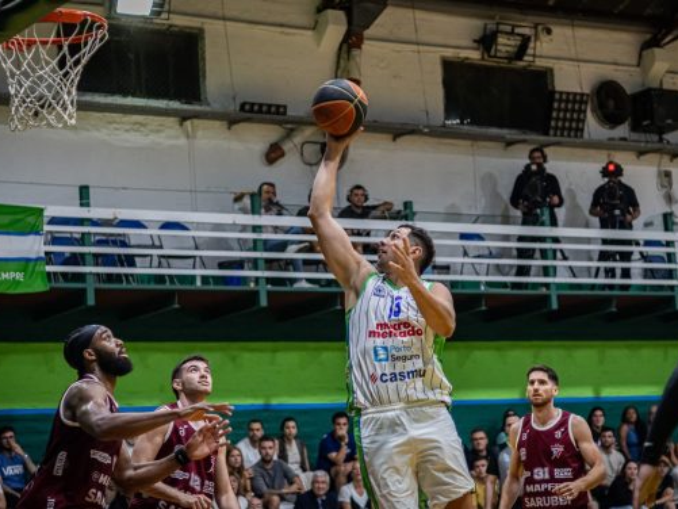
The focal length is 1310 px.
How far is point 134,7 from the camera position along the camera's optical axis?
46.8 ft

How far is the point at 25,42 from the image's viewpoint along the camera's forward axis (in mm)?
13449

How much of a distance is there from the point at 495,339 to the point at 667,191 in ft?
17.1

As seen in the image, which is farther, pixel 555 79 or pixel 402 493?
pixel 555 79

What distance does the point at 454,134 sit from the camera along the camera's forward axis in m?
22.7

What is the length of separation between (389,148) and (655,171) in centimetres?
573

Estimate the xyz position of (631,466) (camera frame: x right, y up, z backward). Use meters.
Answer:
(4.27, -3.09, -19.10)

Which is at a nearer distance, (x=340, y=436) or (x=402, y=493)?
(x=402, y=493)

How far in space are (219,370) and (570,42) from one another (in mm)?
9568

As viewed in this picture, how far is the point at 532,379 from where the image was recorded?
1158 cm

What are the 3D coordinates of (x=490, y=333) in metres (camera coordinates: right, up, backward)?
(2.55, -1.33, -22.07)

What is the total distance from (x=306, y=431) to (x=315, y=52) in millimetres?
6466

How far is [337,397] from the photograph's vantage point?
20.9 meters

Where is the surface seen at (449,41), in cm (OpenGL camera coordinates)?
(199, 383, -2353)

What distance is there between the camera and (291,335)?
68.0 feet

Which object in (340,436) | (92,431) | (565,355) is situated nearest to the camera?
(92,431)

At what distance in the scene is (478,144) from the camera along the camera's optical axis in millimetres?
23413

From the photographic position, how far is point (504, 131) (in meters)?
23.5

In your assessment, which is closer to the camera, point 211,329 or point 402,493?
point 402,493

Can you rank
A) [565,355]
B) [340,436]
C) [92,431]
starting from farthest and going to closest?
[565,355] > [340,436] > [92,431]

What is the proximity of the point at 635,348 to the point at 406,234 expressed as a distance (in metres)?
16.1

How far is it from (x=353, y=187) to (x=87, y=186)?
413 centimetres

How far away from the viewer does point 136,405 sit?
19274 mm
